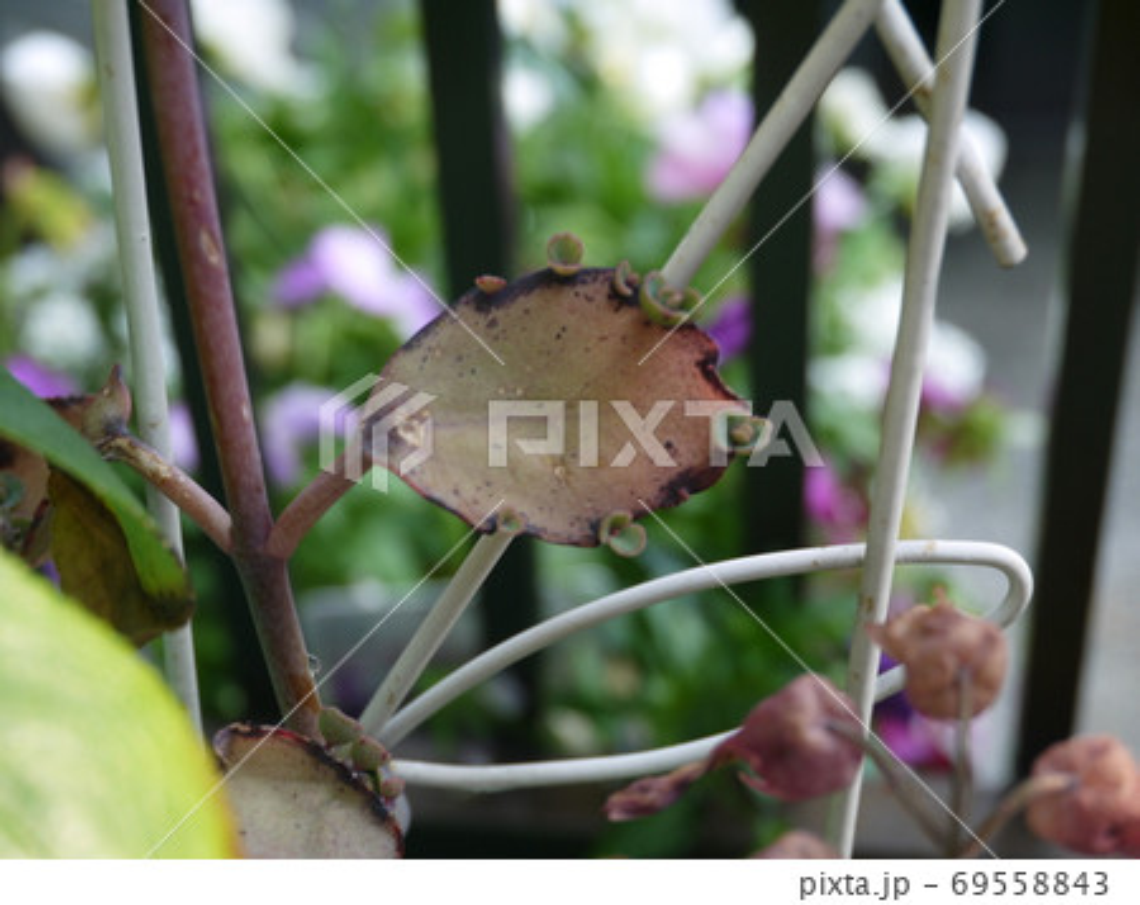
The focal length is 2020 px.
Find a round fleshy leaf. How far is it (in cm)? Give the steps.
Pixel: (551, 406)
Opposite edges: (373, 406), (743, 406)
Apparent size = 743 - 373 = 370 px
Real size ~ 4.1 cm
Depth = focal length * real size / apparent size = 2020 * 4.1 / 370 = 22.4 cm
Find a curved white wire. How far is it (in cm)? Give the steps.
Pixel: (659, 596)
Opposite edges: (386, 744), (1014, 551)
Apparent size = sqrt((1014 - 386)**2 + (744 - 551)**2) = 657 px
Real size ~ 7.7 cm
Depth = focal length * real size / apparent size = 2020 * 7.7 / 657 = 23.7 cm
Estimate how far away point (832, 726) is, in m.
0.207
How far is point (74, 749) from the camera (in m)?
0.188
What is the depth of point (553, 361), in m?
0.223
